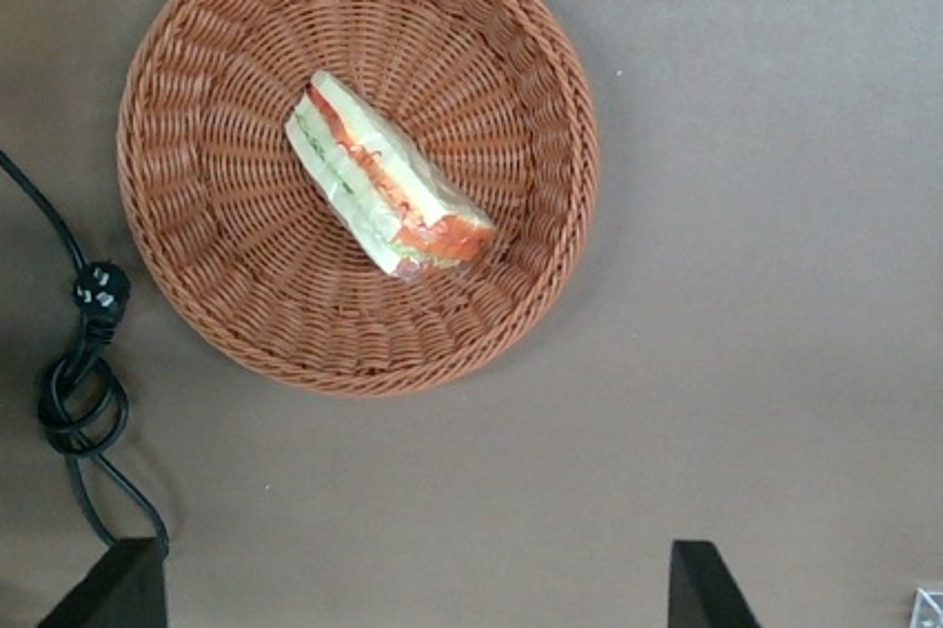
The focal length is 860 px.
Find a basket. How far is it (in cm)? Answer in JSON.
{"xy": [216, 132], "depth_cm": 55.7}
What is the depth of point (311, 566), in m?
0.642
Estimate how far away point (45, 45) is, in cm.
55.7
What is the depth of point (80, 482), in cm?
61.8
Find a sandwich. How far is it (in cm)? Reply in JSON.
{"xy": [387, 178], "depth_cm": 47.7}
